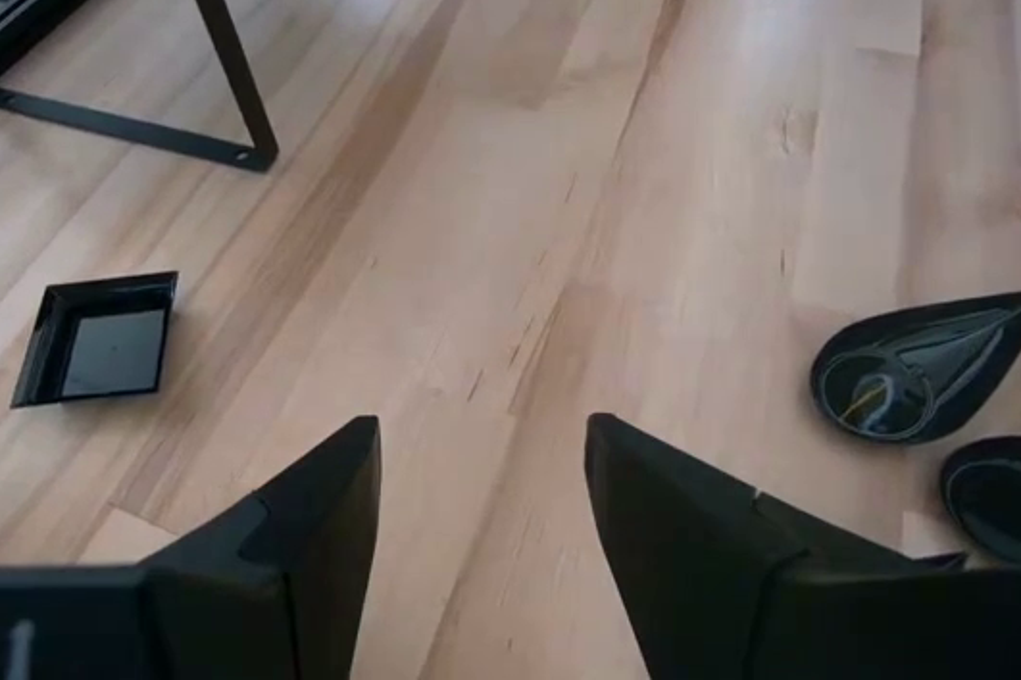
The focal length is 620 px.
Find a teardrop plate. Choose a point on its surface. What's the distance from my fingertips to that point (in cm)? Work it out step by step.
Where the fingertips would meet: at (489, 449), depth ~ 11.0 cm
Teardrop plate: at (925, 364), depth ~ 23.1 cm
Ahead = object depth - fingertip depth = 23.1 - 11.0 = 12.1 cm
Right of the fingertips ~ 17.5 cm
Down from the fingertips ~ -1.0 cm
Distance = sqrt(ahead**2 + right**2 + down**2) = sqrt(12.1**2 + 17.5**2 + (-1.0)**2) = 21.3 cm
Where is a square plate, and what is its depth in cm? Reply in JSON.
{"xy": [100, 344], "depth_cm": 27.7}
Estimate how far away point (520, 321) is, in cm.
27.2
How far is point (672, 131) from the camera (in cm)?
32.4
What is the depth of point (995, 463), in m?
0.22
